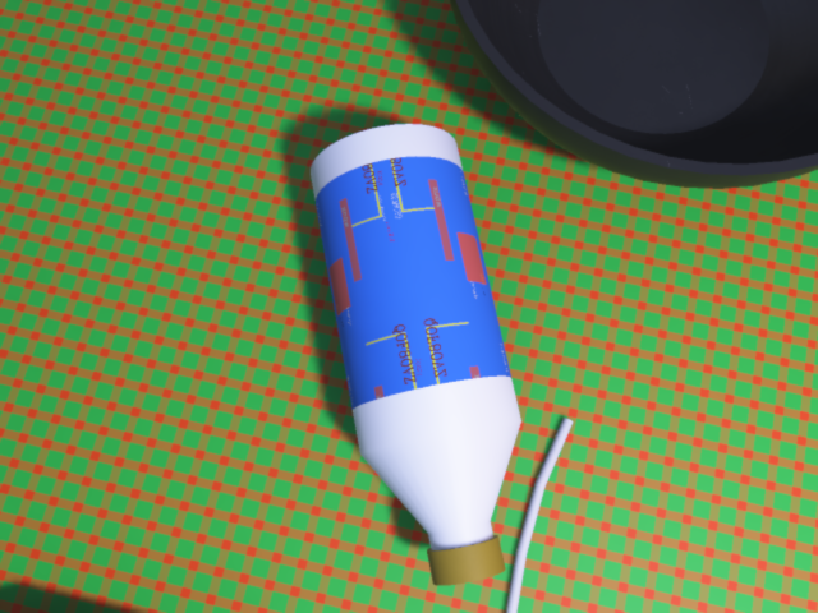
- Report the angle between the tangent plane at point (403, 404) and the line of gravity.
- 67 degrees.
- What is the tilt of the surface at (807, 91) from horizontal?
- 41 degrees.
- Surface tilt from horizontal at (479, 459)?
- 39 degrees.
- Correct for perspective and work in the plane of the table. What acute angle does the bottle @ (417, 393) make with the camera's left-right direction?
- 79 degrees.
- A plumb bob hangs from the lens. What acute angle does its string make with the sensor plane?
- 77 degrees.
